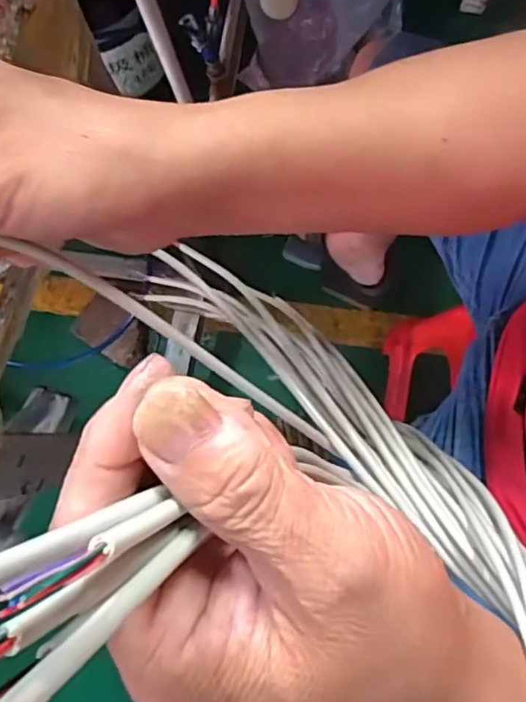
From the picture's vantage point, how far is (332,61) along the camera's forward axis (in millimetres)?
936

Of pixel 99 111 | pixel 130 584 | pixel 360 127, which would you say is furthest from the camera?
pixel 360 127

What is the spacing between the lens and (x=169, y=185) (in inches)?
8.42

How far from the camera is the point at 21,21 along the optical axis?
282mm

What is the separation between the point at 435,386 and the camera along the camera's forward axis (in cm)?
82.6

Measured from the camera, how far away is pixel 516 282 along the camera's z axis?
502 millimetres

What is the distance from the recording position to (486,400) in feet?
1.464

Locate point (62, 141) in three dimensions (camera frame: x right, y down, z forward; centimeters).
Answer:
(-6.6, -7.1, 19.7)

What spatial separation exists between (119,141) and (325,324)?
2.775ft

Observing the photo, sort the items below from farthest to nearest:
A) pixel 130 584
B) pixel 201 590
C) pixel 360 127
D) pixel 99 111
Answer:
pixel 360 127
pixel 99 111
pixel 201 590
pixel 130 584

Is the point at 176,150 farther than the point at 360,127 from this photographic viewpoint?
No

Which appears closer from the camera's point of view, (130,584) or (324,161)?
(130,584)

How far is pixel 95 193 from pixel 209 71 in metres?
0.799

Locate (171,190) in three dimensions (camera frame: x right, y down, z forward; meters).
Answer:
(-0.033, -0.060, 0.216)

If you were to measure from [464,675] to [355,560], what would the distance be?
5.7cm

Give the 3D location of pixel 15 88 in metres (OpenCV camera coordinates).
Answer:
(-0.085, -0.092, 0.202)

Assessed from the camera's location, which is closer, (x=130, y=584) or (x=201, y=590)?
(x=130, y=584)

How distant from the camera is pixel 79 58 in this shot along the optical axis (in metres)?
0.344

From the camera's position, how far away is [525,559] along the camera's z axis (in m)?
0.283

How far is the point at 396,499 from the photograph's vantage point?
12.67 inches

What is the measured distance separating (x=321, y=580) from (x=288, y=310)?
1.021ft

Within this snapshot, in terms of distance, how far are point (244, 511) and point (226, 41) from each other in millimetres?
963

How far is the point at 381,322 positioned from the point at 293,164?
2.739 feet
